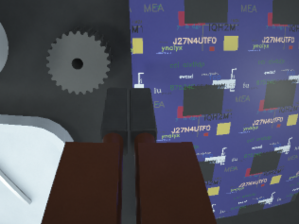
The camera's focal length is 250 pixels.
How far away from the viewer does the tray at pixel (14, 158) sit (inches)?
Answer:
Depth: 7.3 in.
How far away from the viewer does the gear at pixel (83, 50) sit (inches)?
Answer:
Depth: 5.3 in.
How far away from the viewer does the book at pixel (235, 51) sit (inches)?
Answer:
Depth: 5.9 in.
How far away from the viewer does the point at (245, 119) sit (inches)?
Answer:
Depth: 6.8 in.
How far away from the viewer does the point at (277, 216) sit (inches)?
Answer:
Depth: 10.0 in.
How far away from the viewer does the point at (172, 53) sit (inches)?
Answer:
Depth: 5.8 in.
